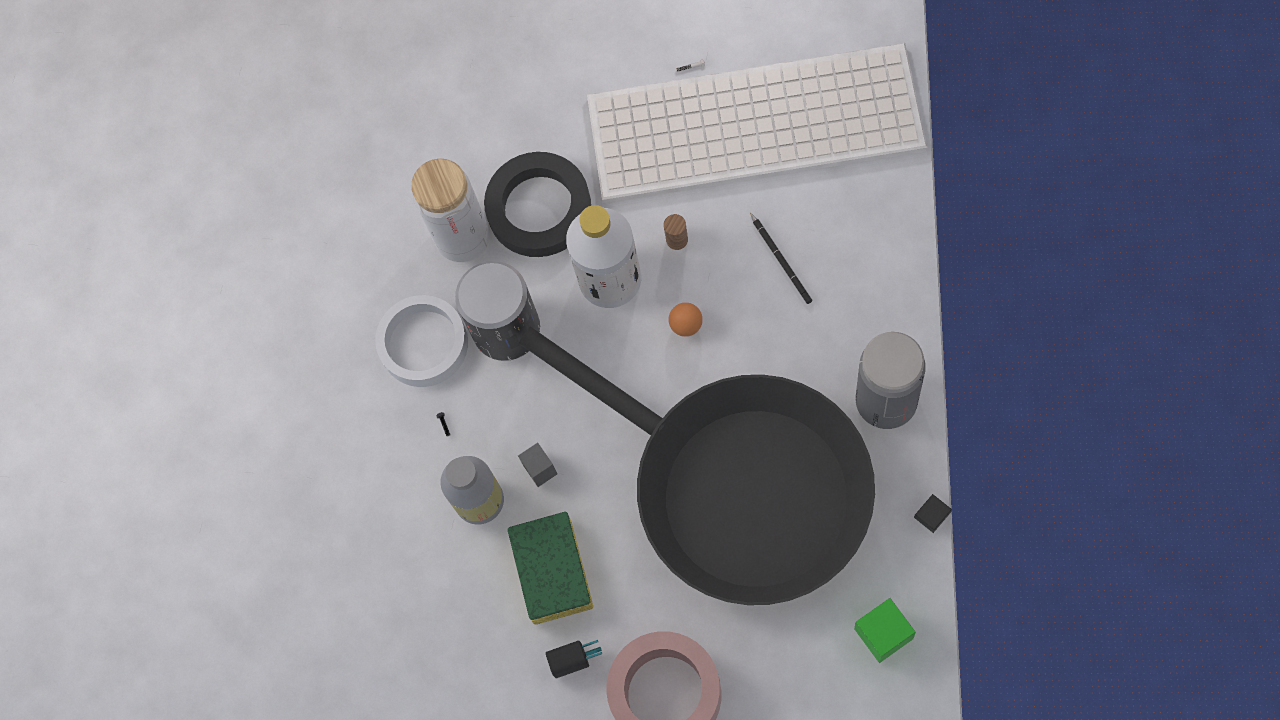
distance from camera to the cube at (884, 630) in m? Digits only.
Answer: 1.74
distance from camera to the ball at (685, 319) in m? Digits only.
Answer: 1.87
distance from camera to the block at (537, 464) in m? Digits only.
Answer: 1.83
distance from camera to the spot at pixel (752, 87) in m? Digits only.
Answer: 1.97
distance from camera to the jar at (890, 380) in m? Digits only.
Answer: 1.73
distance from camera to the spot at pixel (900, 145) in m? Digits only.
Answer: 1.93
